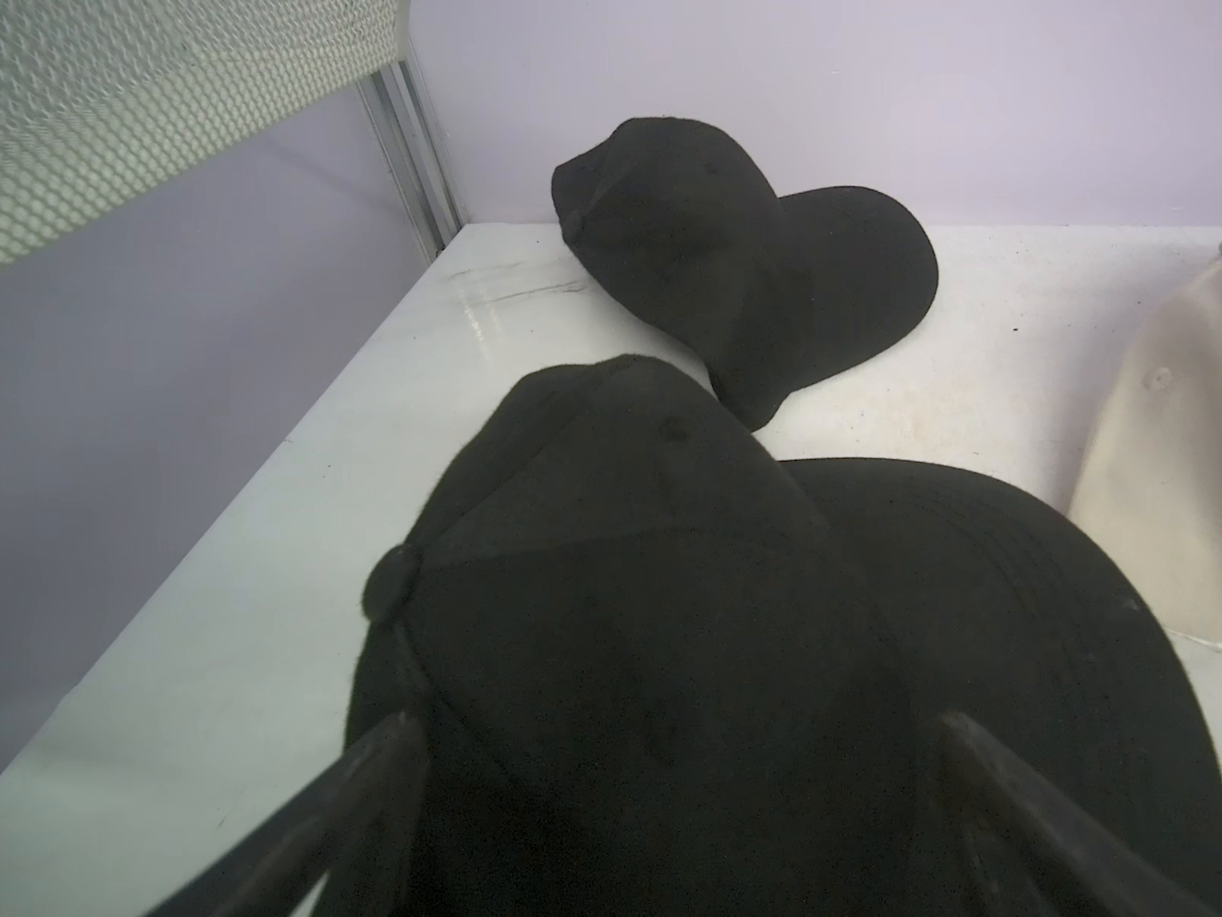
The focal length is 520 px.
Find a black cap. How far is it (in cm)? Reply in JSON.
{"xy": [789, 284], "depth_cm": 24.3}
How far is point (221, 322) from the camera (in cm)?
28.2
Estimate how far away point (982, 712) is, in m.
0.146
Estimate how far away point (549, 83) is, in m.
0.372
